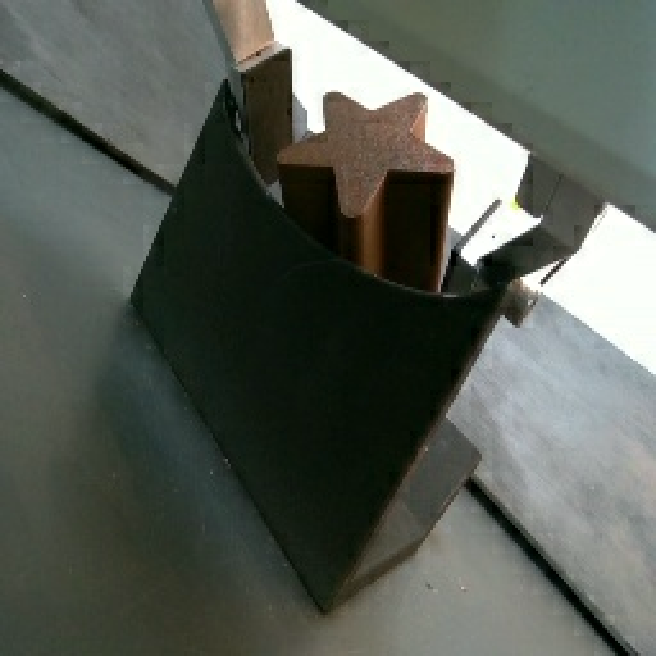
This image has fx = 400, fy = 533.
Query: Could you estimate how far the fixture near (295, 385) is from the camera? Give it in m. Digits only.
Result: 0.115
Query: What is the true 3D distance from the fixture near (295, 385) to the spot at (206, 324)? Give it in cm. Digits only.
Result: 4.1
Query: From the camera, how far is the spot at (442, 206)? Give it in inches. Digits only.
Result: 4.8
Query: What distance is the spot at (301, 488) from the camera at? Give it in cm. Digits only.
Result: 10.9
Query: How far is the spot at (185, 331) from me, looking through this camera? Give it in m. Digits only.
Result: 0.142
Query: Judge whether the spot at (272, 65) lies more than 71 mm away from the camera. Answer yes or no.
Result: yes
